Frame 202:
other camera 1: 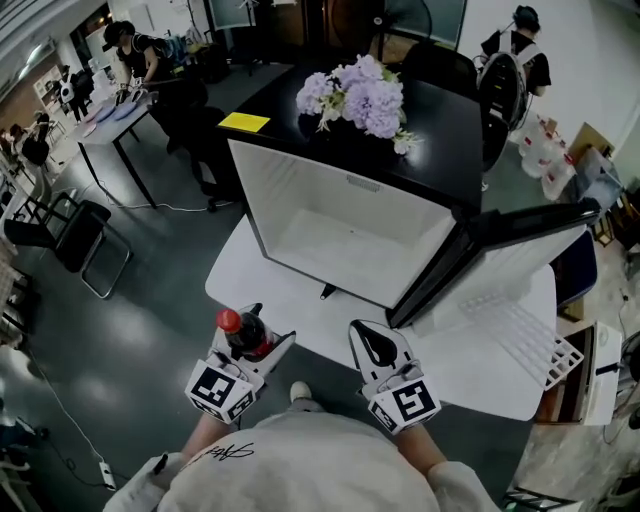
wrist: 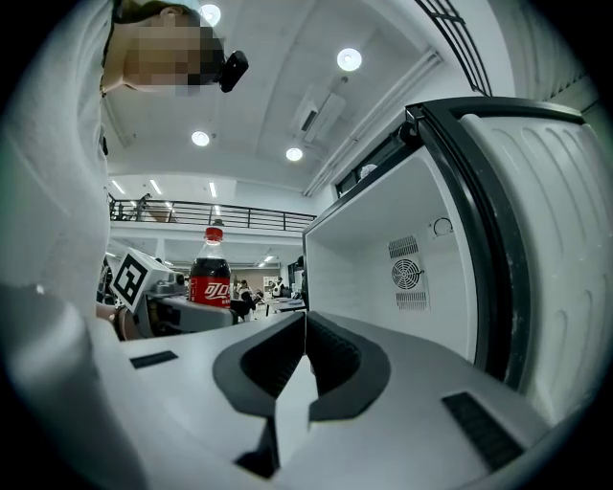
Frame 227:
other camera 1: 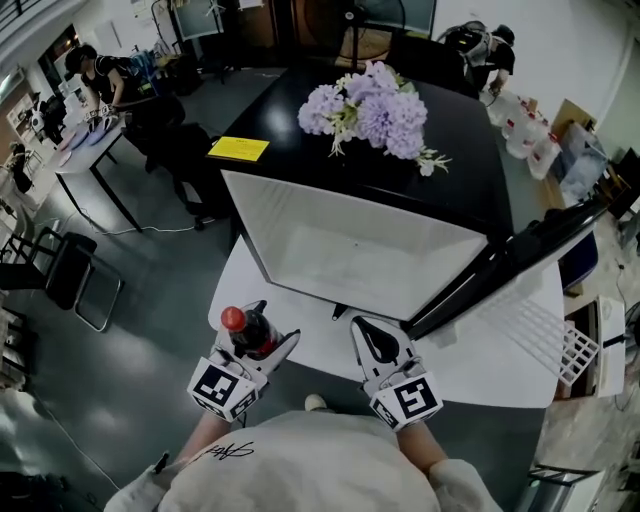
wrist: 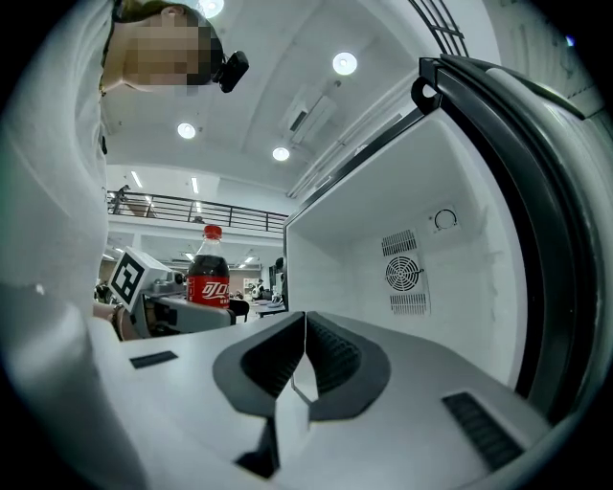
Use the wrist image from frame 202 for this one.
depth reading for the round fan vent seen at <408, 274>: 1.1 ft
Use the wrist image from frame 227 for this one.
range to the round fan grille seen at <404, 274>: 1.0 ft
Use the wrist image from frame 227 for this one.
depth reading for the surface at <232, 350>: 0.2 ft
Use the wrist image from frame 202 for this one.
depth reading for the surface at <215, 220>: 12.2 ft
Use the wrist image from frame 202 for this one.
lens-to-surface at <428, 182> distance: 0.6 ft
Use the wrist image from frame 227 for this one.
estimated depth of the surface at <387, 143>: 0.5 ft
